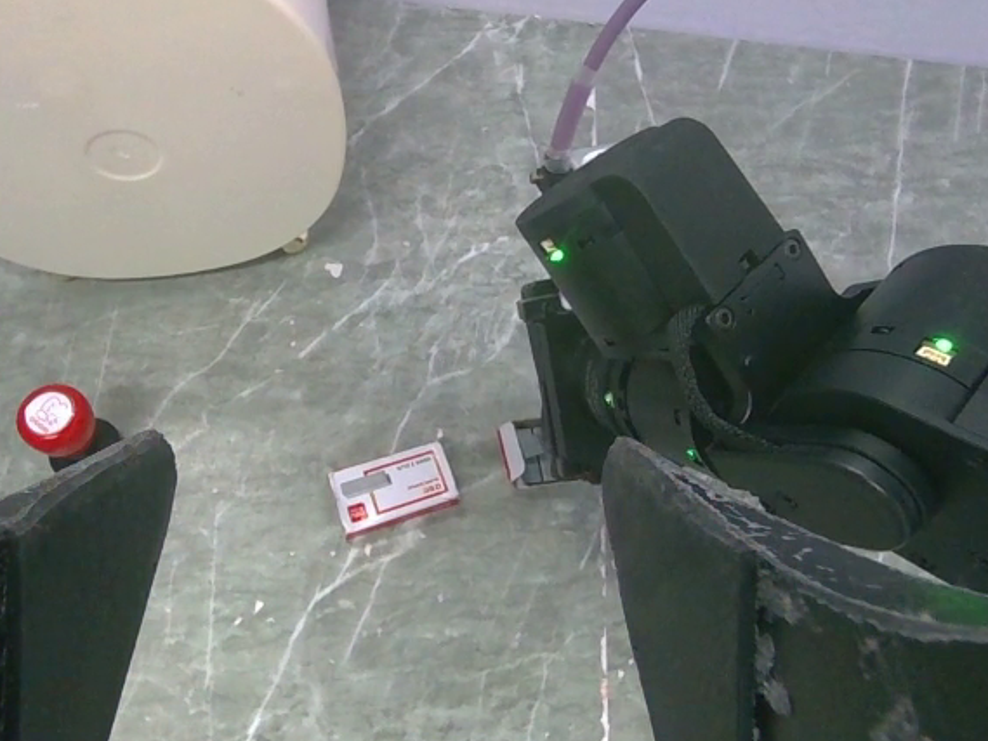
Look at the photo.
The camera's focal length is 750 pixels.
If the gripper moves 7 centimeters in the direction it points, is it still short of the small red-and-white box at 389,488, or not?
Yes

Is the large cream cylinder left or right of the robot hand?
My answer: left.

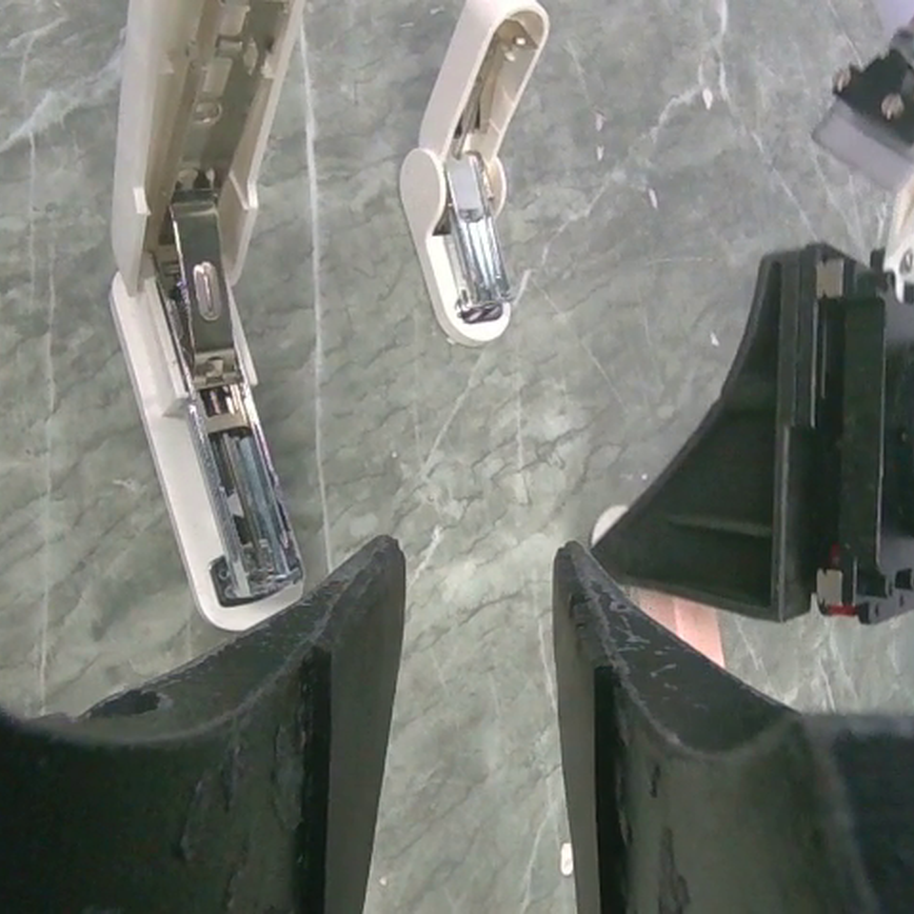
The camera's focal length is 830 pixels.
If the gripper moves 5.9 centimeters in the direction it points, is it still short of the white stapler at 206,46, or not?
Yes

Is the white stapler at 206,46 left or right of the robot hand?
My answer: left.

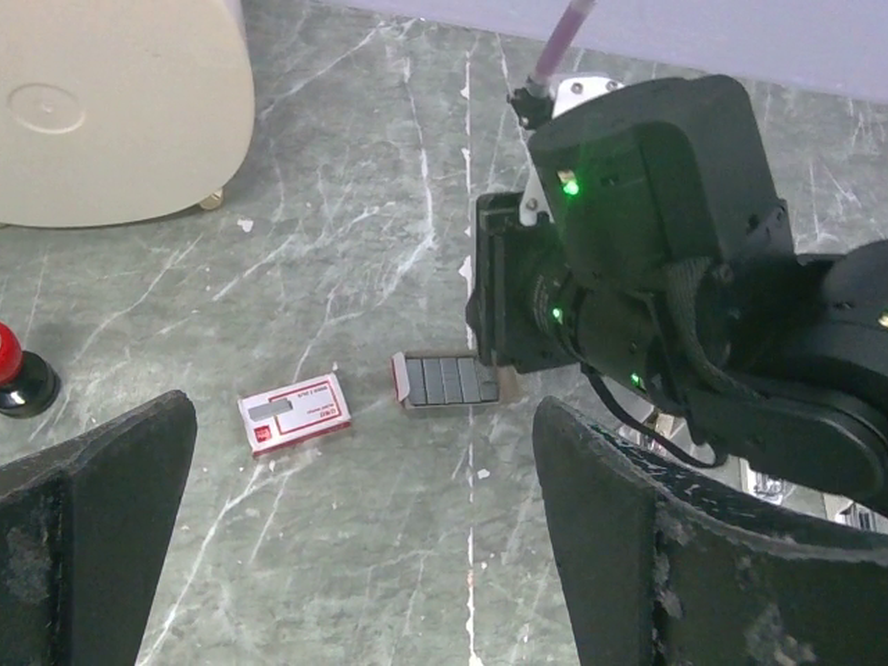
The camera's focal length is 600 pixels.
If the gripper moves 24 centimeters in the direction it points, is it still short of the box at 294,412, or not?
No

Is the box at 294,412 left or right of the robot hand?
My answer: left.

